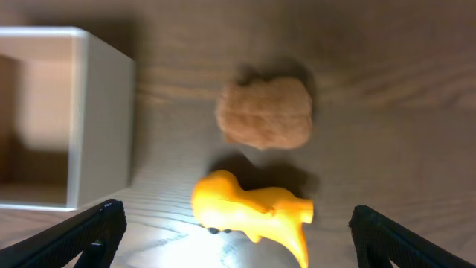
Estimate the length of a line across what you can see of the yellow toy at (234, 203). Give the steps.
Real size ≈ 12.8 cm
Opposite edges: (195, 187), (303, 232)
Apparent size = √((303 − 195)² + (232 − 187)²) = 117 px
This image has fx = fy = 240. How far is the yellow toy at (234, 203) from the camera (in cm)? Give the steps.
Depth = focal length × real size / apparent size = 240 × 12.8 / 117 = 26.3 cm
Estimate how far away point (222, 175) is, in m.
0.285
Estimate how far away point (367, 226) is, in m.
0.084
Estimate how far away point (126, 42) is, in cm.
34.4
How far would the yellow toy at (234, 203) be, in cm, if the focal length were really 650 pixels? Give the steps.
Depth = focal length × real size / apparent size = 650 × 12.8 / 117 = 71.1 cm
